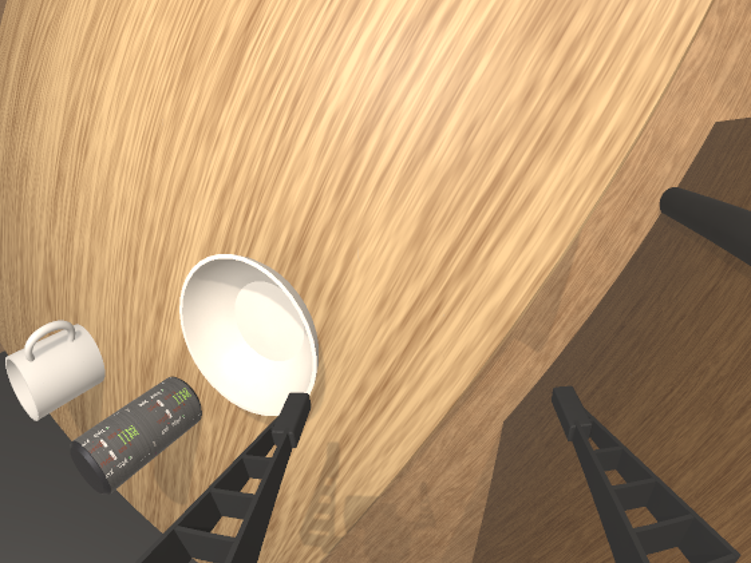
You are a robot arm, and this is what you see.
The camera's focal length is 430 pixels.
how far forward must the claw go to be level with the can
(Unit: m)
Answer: 0.077 m
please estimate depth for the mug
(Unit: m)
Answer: 0.337 m
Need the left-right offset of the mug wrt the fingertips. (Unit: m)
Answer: 0.409 m left
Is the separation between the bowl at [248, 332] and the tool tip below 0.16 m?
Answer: no
